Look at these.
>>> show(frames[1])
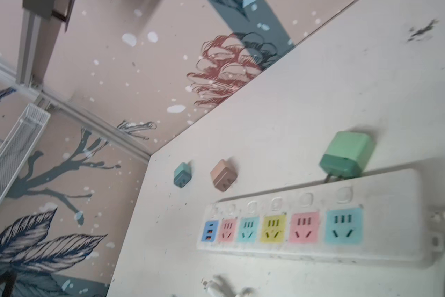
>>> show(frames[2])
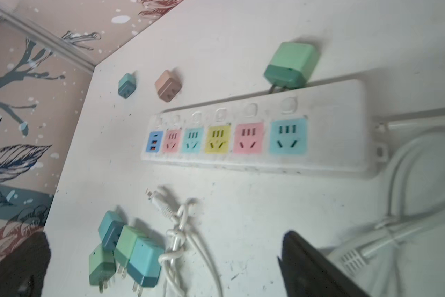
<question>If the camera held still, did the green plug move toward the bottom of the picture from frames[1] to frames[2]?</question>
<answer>no</answer>
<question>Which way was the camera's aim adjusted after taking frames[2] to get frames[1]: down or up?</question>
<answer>up</answer>
